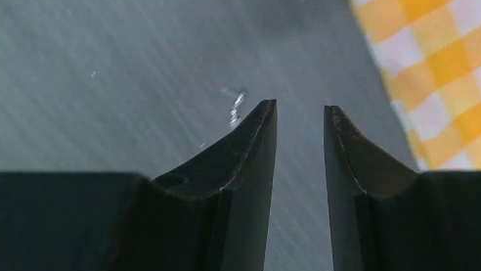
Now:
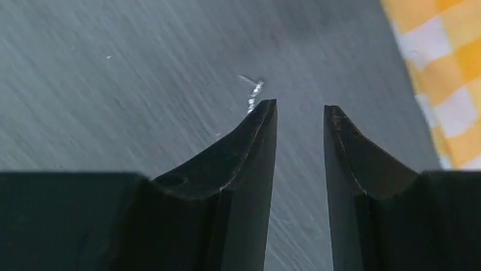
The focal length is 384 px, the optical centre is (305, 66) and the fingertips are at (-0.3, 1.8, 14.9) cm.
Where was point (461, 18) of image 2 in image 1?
[431, 27]
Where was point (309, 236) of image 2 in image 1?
[295, 241]
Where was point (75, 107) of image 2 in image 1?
[61, 123]
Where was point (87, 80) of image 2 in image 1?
[73, 97]
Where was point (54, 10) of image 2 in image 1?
[39, 30]
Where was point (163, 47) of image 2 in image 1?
[147, 63]
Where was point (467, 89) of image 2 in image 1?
[440, 94]
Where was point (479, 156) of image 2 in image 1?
[454, 157]
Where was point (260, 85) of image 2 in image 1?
[242, 96]
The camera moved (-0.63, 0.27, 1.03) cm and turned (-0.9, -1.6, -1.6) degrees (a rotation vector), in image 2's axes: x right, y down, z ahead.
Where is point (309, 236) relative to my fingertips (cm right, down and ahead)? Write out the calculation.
Match in image 1: (295, 241)
Lens distortion: small
Corrected for the turn = (295, 241) rotated by (0.9, 1.6, 1.6) degrees = (301, 233)
Parallax in x = 301 − 309 = -8 px, too small to triangulate
Depth by eye ≈ 27.2 cm
Right of the camera = (x − centre x) × depth ÷ focal length = (309 − 305) × 27.2 ÷ 384 = 0.3 cm
Down from the camera = (y − centre y) × depth ÷ focal length = (236 − 66) × 27.2 ÷ 384 = 12.0 cm
From the fingertips = (right, down, depth) − fingertips = (0.3, 12.0, 27.2) − (-0.3, 1.8, 14.9) = (0.6, 10.2, 12.3) cm
Between the fingers? no
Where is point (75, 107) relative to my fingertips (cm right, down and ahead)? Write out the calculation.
Match in image 1: (61, 123)
Lens distortion: small
Corrected for the turn = (61, 123) rotated by (0.9, 1.6, 1.6) degrees = (75, 109)
Parallax in y = 109 − 107 = 2 px, too small to triangulate
Depth by eye ≈ 21.7 cm
Right of the camera = (x − centre x) × depth ÷ focal length = (75 − 305) × 21.7 ÷ 384 = -13.0 cm
Down from the camera = (y − centre y) × depth ÷ focal length = (107 − 66) × 21.7 ÷ 384 = 2.3 cm
From the fingertips = (right, down, depth) − fingertips = (-13.0, 2.3, 21.7) − (-0.3, 1.8, 14.9) = (-12.7, 0.5, 6.8) cm
Between the fingers? no
